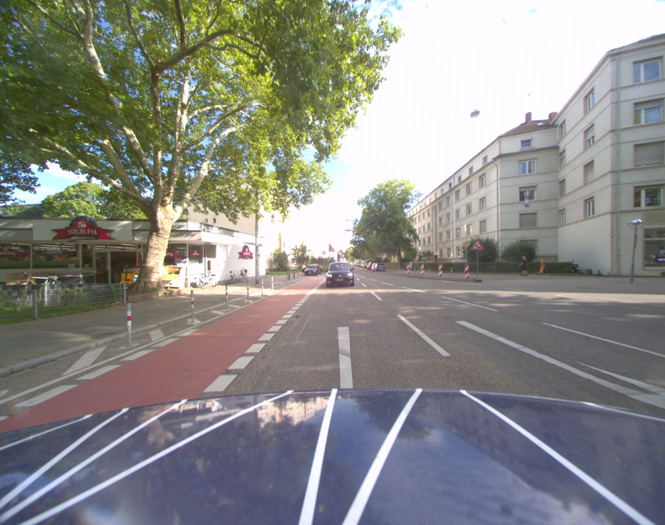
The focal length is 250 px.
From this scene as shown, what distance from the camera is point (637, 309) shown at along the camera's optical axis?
24.9ft

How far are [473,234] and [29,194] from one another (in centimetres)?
4247

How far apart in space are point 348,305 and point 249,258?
52.8 feet

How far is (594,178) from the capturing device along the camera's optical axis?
67.3ft

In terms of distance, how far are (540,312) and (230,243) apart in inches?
647

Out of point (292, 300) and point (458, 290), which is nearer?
point (292, 300)

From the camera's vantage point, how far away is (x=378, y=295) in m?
12.4

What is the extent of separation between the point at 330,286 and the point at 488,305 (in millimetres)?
9549

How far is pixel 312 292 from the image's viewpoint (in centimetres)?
1490

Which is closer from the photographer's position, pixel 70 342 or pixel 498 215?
pixel 70 342

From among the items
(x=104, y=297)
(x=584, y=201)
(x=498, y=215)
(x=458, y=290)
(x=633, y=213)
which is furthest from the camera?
(x=498, y=215)

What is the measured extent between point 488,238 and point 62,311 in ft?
122

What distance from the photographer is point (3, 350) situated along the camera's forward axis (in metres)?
5.35

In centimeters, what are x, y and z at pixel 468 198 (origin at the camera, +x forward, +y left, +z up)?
(3655, -2001, 937)

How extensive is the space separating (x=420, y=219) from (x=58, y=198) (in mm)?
68508

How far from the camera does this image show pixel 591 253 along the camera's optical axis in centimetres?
2080

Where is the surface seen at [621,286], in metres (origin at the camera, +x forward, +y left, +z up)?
(14.04, -16.48, -1.35)

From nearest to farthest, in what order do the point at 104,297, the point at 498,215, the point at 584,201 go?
the point at 104,297, the point at 584,201, the point at 498,215

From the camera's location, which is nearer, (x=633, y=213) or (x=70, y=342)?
(x=70, y=342)

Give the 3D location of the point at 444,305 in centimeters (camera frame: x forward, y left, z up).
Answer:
(910, -409, -157)

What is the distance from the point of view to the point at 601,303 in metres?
8.65

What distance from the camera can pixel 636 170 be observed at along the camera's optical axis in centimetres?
1780

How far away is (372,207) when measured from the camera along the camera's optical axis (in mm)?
44634
